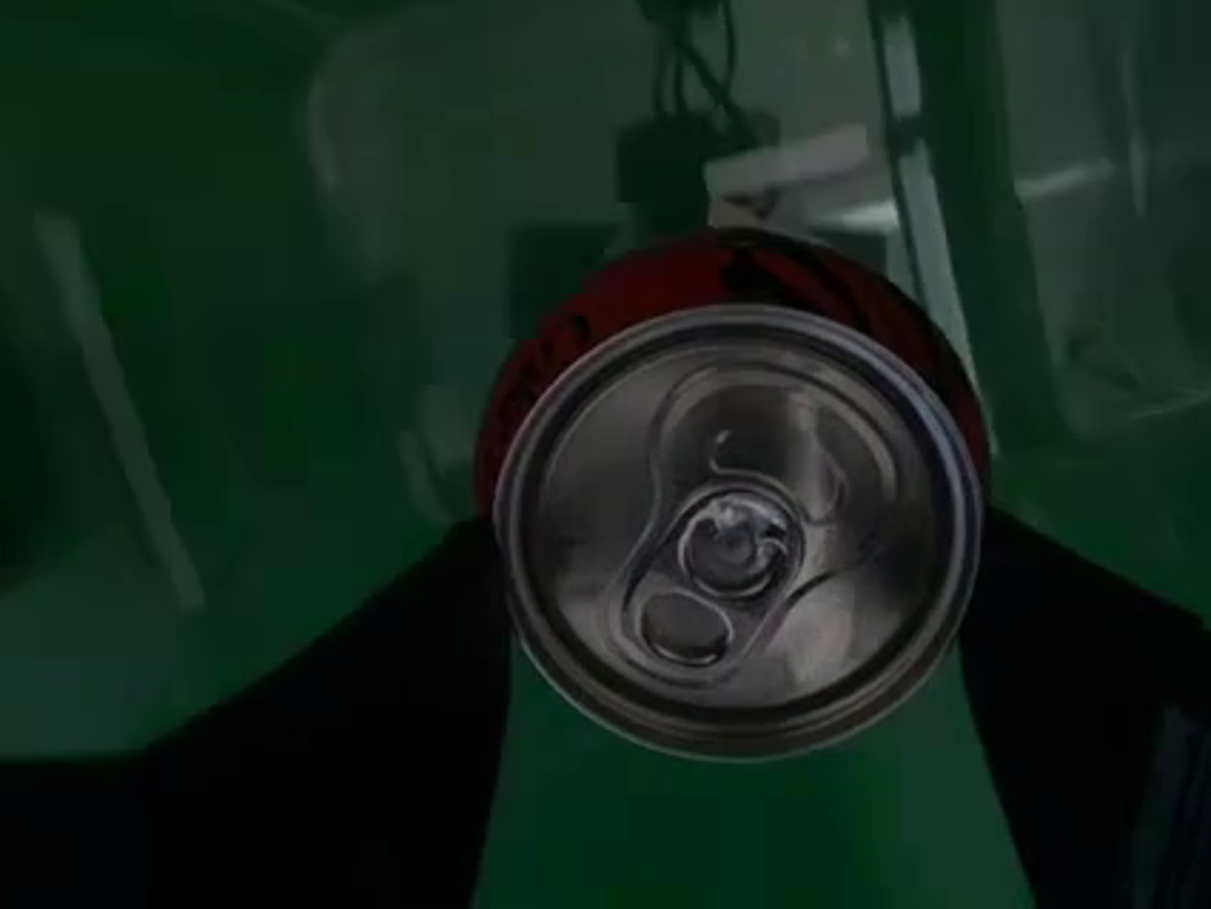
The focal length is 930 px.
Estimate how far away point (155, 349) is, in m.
0.252
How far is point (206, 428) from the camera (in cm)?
25.7
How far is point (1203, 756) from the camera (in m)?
0.060
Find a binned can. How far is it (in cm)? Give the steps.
Pixel: (730, 457)
Endpoints: (670, 246), (813, 748)
Size in the image = √((813 − 670)² + (748 − 246)²) = 522 px
True size ≈ 6.3 cm
Distance from the camera = focal length × true size / size in the image = 930 × 6.3 / 522 = 11.2 cm
